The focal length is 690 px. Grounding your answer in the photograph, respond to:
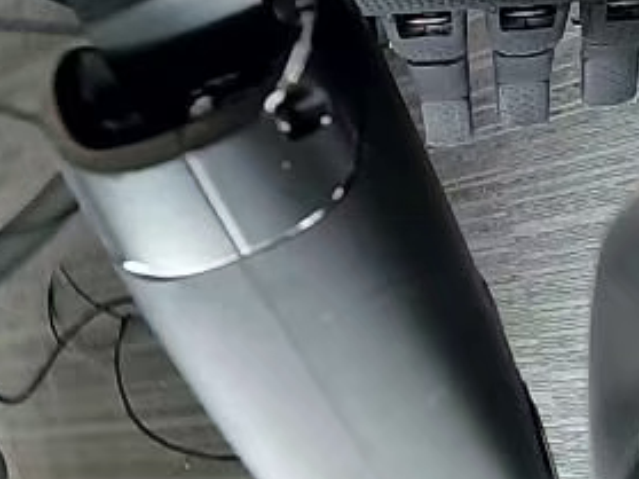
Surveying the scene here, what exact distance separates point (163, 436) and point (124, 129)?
39.43 inches

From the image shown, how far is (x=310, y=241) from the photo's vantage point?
7.2 centimetres

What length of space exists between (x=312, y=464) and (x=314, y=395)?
0.037 feet

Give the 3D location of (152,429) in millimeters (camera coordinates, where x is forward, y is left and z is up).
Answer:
(1027, 224, -260)

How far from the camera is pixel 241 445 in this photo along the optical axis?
88mm

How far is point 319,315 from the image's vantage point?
0.249 ft

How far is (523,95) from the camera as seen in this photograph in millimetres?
154

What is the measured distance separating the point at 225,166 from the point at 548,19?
0.274 feet

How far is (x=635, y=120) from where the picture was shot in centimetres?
59.6

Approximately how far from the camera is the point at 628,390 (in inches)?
5.17

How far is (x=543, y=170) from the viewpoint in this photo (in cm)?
65.9

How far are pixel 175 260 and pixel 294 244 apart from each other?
12 millimetres

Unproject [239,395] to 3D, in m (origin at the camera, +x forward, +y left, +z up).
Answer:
(0.081, 0.009, -0.017)

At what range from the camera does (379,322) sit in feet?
0.258

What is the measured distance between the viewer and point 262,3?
6.5 cm

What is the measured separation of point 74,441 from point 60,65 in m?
1.162

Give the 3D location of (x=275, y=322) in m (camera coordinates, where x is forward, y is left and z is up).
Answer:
(0.075, 0.004, -0.009)

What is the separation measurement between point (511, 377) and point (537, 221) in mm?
609
